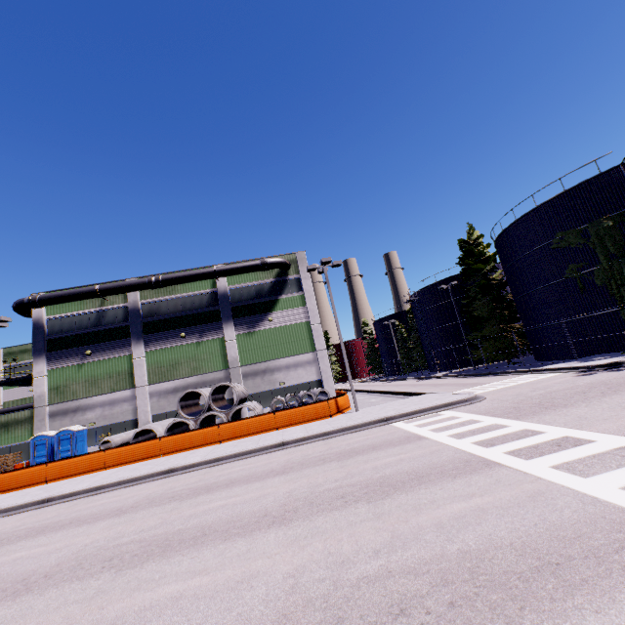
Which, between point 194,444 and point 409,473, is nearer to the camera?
point 409,473

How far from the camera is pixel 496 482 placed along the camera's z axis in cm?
623

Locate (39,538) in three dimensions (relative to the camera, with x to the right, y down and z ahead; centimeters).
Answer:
(-774, 641, 886)

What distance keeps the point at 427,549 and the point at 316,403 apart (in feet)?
48.7

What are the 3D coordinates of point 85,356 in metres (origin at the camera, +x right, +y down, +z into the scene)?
(-19.84, 3.88, 27.31)

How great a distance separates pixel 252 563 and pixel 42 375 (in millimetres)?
30568

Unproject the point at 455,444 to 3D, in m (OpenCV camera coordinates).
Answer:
(4.25, 3.93, 9.28)

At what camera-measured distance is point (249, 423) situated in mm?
18547

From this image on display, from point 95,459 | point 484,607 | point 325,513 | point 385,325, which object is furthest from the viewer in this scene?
point 385,325

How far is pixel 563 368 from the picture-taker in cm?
1942

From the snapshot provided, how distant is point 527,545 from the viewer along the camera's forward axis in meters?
4.19

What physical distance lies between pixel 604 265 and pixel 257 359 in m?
27.3

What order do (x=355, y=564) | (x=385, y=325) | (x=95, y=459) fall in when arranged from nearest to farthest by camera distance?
1. (x=355, y=564)
2. (x=95, y=459)
3. (x=385, y=325)

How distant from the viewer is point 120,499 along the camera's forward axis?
11.3m

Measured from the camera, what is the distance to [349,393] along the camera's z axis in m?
45.5

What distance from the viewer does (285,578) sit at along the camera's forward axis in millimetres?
4594

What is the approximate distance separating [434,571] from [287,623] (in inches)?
76.3

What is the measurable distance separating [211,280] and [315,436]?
2017cm

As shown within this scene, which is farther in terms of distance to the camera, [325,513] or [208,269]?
[208,269]

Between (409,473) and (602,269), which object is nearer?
(409,473)

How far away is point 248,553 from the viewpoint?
219 inches

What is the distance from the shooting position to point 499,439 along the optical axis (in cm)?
886

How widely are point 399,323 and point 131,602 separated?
202 ft
